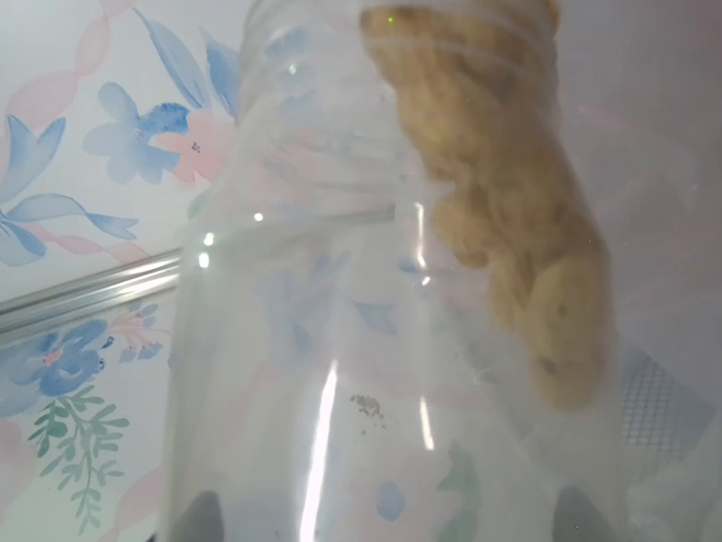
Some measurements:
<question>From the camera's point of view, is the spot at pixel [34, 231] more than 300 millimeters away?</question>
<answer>yes</answer>
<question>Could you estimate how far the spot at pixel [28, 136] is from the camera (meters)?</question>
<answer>~0.488 meters</answer>
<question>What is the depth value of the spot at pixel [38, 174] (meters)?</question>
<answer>~0.515 meters</answer>
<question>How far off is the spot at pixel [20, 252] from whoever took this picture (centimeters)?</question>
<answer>~56.0 centimeters</answer>
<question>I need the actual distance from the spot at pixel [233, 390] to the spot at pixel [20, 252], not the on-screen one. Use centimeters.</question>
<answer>~56.4 centimeters</answer>
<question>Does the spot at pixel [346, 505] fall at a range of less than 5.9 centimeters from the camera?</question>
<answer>no</answer>
